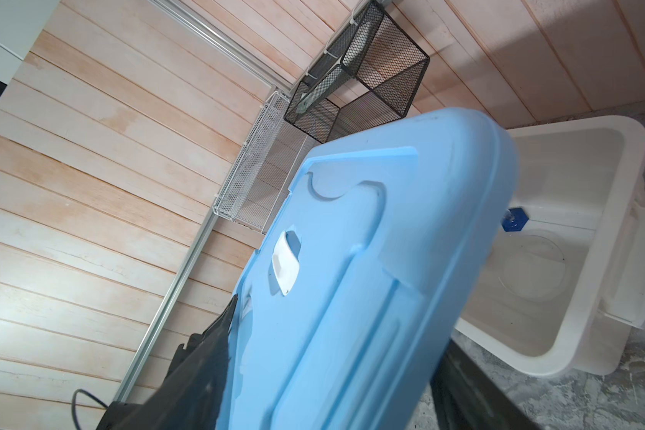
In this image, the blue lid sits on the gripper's right.
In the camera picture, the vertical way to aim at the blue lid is up.
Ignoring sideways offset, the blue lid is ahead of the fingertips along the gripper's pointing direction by 0.5 in.
